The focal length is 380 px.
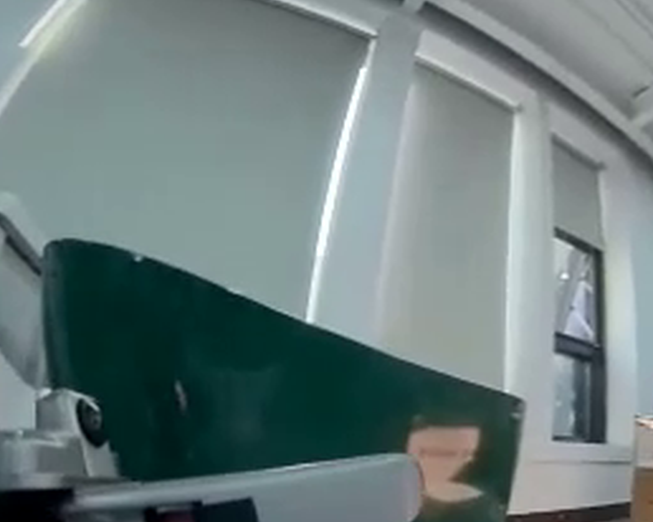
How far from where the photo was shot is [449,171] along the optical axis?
2.043m

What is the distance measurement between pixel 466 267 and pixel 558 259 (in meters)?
0.833

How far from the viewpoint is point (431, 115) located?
2168mm

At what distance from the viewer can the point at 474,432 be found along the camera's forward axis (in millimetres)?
752

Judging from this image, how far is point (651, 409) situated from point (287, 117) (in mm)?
2568

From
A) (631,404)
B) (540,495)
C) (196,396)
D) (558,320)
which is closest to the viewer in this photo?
(196,396)

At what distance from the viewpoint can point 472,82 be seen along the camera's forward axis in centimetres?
234.1

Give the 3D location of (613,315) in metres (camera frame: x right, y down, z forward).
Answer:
(1.774, 0.232, 1.973)

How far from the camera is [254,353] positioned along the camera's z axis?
1.986ft

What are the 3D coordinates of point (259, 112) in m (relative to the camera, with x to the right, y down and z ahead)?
(-0.326, -0.687, 1.940)

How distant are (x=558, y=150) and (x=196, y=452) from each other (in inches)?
111.04

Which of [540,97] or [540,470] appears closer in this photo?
[540,470]

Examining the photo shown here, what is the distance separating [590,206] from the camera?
2.366m

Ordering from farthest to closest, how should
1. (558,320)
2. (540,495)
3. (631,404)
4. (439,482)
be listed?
(558,320)
(631,404)
(540,495)
(439,482)

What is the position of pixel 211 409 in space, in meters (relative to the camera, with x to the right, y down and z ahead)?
(-0.180, 0.205, 0.562)

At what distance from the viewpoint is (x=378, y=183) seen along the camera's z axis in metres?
1.772

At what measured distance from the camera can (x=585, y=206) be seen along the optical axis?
7.686 feet

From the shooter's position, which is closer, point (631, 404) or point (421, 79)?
point (631, 404)

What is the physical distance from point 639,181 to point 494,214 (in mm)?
1482

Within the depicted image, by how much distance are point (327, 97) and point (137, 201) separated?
1.004m

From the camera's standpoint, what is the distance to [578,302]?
6.971 feet

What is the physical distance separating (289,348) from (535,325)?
58.26 inches

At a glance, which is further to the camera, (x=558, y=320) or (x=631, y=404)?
(x=558, y=320)
